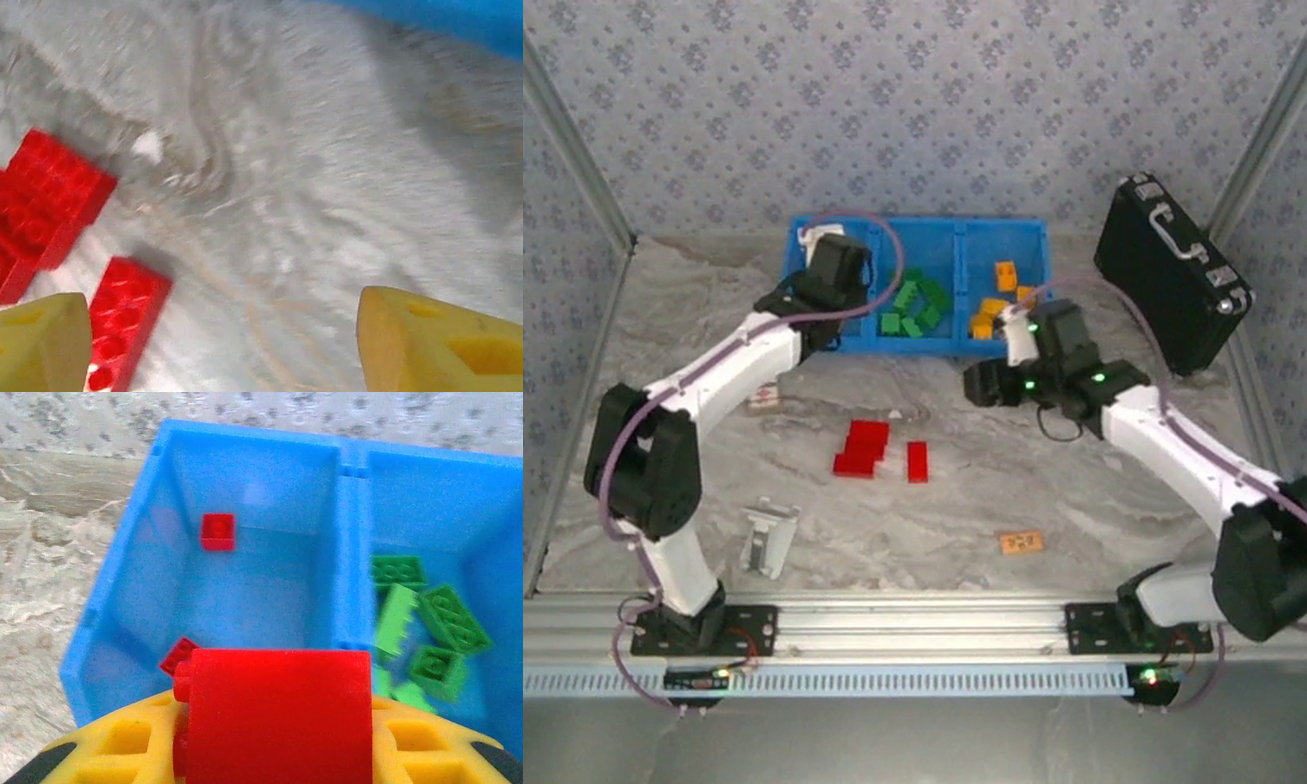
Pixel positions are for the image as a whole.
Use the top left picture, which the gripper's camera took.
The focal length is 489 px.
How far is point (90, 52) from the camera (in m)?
0.324
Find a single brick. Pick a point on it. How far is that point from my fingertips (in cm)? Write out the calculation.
Where the fingertips would meet: pixel (224, 313), depth ≈ 9.3 cm
Single brick: pixel (128, 310), depth ≈ 24.6 cm
Forward = object depth − fingertip depth = 24.6 − 9.3 = 15.3 cm
Right of the fingertips ≈ -4.7 cm
Down from the fingertips ≈ 5.6 cm
Distance = √(forward² + right² + down²) = √(15.3² + (-4.7)² + 5.6²) = 17.0 cm
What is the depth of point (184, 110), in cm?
28.6
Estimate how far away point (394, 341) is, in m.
0.075
